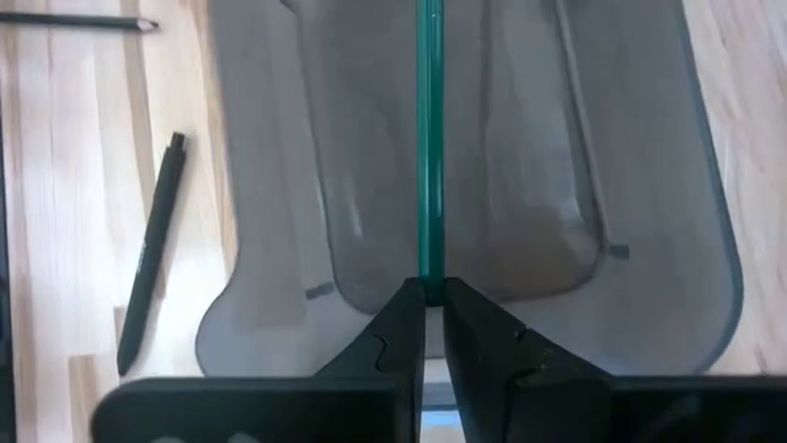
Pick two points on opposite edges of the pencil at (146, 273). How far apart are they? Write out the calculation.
Actual size ≈ 14.7 cm
Opposite edges: (123, 375), (179, 134)
Apparent size = √((179 - 123)² + (375 - 134)²) = 247 px
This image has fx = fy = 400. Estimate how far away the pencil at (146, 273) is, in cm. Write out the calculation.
Depth = focal length · actual size / apparent size = 400 · 14.7 / 247 = 23.8 cm
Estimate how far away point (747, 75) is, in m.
0.148
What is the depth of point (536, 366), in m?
0.061
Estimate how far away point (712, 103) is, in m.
0.151
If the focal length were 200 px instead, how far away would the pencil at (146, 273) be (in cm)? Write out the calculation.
Depth = focal length · actual size / apparent size = 200 · 14.7 / 247 = 11.9 cm
